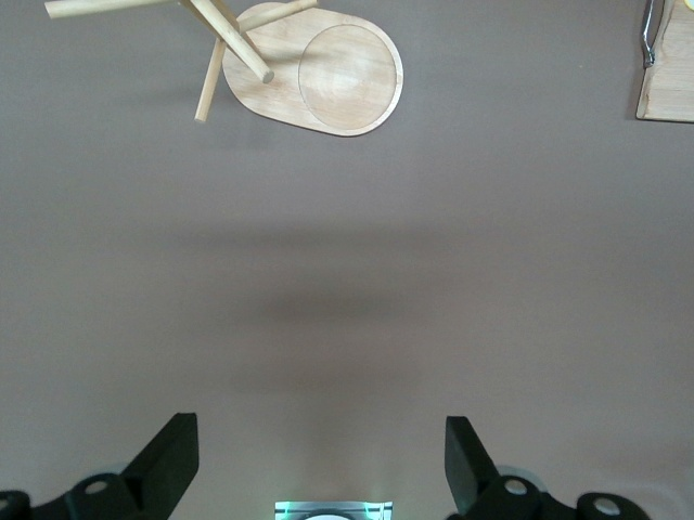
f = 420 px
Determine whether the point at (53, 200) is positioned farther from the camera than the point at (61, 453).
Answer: No
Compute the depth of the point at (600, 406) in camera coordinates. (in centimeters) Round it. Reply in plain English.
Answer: The depth is 67 cm.
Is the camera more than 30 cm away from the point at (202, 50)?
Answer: Yes
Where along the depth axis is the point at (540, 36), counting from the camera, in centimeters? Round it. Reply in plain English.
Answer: Around 51 cm.
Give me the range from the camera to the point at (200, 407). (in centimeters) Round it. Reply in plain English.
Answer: Roughly 63 cm from the viewpoint.
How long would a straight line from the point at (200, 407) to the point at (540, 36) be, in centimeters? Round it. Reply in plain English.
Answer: I'd say 69 cm.
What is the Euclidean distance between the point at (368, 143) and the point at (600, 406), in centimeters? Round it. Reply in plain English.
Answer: Estimated: 55 cm.
